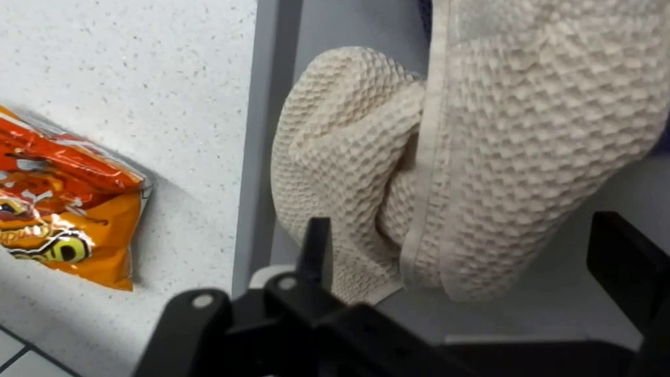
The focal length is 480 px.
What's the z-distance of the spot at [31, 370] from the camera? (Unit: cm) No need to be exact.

42 centimeters.

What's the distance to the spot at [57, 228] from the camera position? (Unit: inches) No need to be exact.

It's about 13 inches away.

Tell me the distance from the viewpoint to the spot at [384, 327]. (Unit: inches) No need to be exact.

It's 4 inches away.

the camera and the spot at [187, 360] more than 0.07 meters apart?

Yes.

